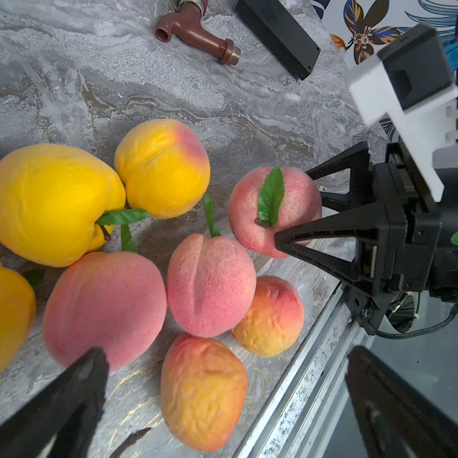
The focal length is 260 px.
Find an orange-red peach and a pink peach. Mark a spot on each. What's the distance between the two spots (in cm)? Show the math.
Orange-red peach: pixel (203, 373), depth ≈ 18.7 cm
Pink peach: pixel (210, 275), depth ≈ 18.6 cm
Difference across the image ≈ 6.7 cm
Depth difference = 18.7 - 18.6 = 0.1 cm
Straight-line distance = √(difference across the image² + depth difference²) = √(6.7² + 0.1²) = 6.7 cm
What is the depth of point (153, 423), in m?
0.21
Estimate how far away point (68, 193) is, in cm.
15.6
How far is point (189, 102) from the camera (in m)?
0.30
